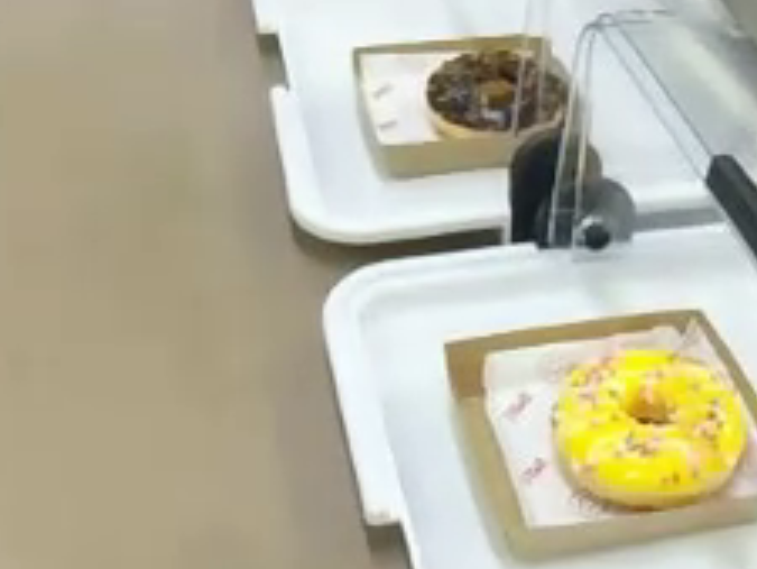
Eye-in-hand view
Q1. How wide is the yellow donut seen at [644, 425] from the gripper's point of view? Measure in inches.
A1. 3.6 in

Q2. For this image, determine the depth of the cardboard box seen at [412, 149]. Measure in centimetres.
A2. 75.8 cm

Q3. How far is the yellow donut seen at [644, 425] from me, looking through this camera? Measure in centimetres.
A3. 57.2 cm

